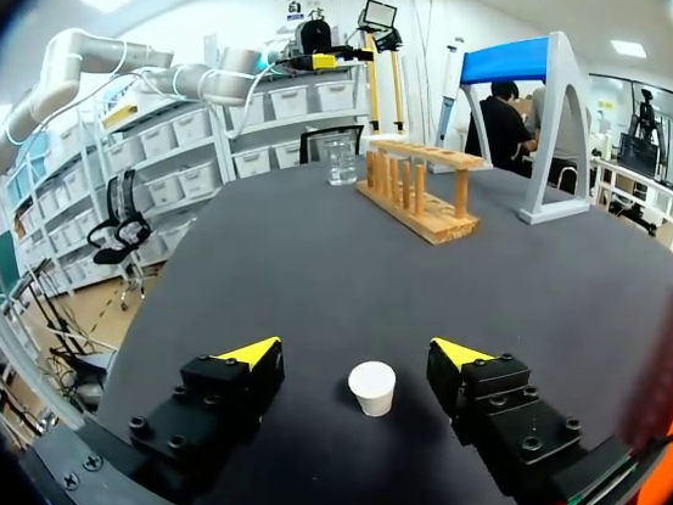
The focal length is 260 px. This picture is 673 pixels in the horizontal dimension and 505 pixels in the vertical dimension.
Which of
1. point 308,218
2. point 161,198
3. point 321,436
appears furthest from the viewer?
point 161,198

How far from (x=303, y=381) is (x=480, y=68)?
529 millimetres

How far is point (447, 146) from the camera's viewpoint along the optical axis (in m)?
2.551

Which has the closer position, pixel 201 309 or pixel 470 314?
pixel 470 314

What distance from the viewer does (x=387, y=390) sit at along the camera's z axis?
0.097 m

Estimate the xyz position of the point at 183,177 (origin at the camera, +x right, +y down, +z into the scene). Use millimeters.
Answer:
(-1178, -566, 1649)

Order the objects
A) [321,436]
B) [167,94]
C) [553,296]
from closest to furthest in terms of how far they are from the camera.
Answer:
[321,436] → [553,296] → [167,94]

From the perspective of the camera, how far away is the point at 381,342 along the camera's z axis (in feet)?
0.499

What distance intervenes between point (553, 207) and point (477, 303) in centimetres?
23.9

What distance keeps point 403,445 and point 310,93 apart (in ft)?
7.270

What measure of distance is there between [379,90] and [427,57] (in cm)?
74.3

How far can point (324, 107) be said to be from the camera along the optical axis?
5.721 feet

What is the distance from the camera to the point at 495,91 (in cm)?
128.0

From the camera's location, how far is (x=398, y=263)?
229 millimetres

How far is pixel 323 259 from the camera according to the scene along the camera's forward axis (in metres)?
0.253

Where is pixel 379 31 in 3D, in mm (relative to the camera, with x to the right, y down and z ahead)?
(280, -1685, 1391)

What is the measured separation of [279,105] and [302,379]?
1.943m

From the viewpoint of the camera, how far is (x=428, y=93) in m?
2.237

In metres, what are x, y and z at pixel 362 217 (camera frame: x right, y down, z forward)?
(0.033, -0.047, 0.336)

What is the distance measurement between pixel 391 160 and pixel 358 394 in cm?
30.0

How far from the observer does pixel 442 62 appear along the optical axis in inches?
82.11

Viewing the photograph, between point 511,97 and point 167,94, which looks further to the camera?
point 511,97
